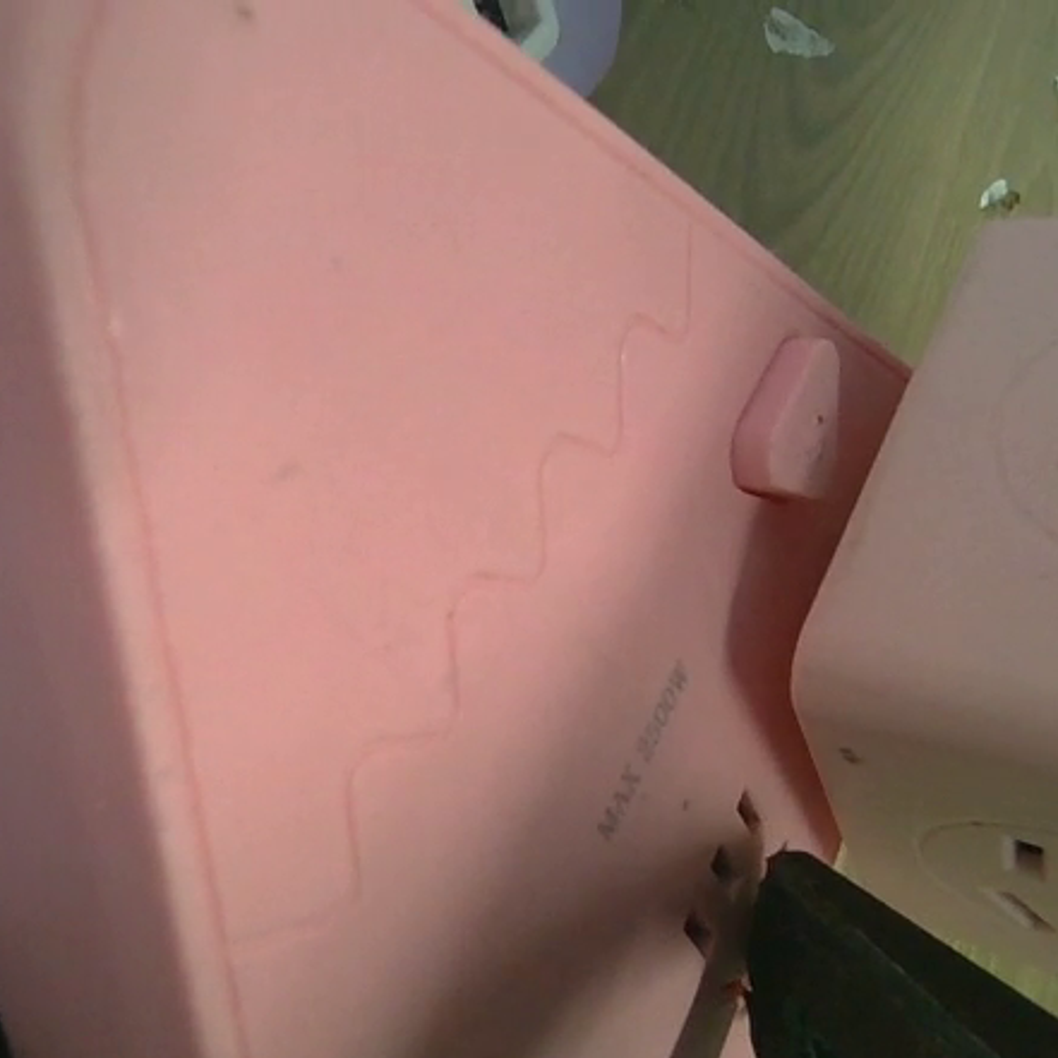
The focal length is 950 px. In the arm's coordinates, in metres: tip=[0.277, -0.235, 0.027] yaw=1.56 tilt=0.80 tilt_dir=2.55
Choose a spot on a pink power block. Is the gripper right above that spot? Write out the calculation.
Pink power block: pixel (293, 377)
Where the gripper would land: (428, 923)
Gap right in the picture ≈ -0.031 m
Gap up in the picture ≈ 0.036 m
Picture right, in the arm's axes = (cos(yaw), sin(yaw)) = (cos(1.56), sin(1.56)) = (0.011, 1.000)
Picture up, in the arm's axes = (-sin(yaw), cos(yaw)) = (-1.000, 0.011)
Move = gap right × picture right + gap up × picture up = -0.031 × (0.011, 1.000) + 0.036 × (-1.000, 0.011) = (-0.036, -0.031) m
Target = tip + move = (0.277, -0.235) + (-0.036, -0.031) = (0.241, -0.266) m
Length of the move = √((-0.036)² + (-0.031)²) = 0.048 m
Lined up (within 0.02 m)? 0.048 ≥ 0.02, so no
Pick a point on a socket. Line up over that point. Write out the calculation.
Socket: pixel (992, 677)
Where the gripper would land: (428, 923)
Gap right in the picture ≈ 0.026 m
Gap up in the picture ≈ 0.021 m
Picture right, in the arm's axes = (cos(yaw), sin(yaw)) = (cos(1.56), sin(1.56)) = (0.011, 1.000)
Picture up, in the arm's axes = (-sin(yaw), cos(yaw)) = (-1.000, 0.011)
Move = gap right × picture right + gap up × picture up = 0.026 × (0.011, 1.000) + 0.021 × (-1.000, 0.011) = (-0.021, 0.026) m
Target = tip + move = (0.277, -0.235) + (-0.021, 0.026) = (0.256, -0.209) m
Length of the move = √((-0.021)² + 0.026²) = 0.033 m
Lined up to begin with (within 0.02 m)? 0.033 ≥ 0.02, so no
